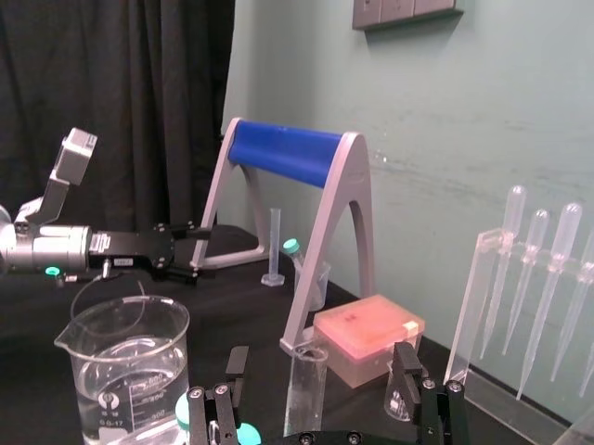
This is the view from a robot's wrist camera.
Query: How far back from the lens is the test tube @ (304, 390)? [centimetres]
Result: 18.0 centimeters
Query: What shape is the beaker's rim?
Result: Round
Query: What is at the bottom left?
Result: A glass beaker of clear liquid
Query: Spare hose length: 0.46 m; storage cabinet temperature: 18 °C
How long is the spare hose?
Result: The spare hose is 0.46 m long.
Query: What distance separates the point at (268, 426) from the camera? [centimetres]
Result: 35.6 centimeters
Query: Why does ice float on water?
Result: Ice floats because it is less dense than liquid water.
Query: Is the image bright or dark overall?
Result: Bright
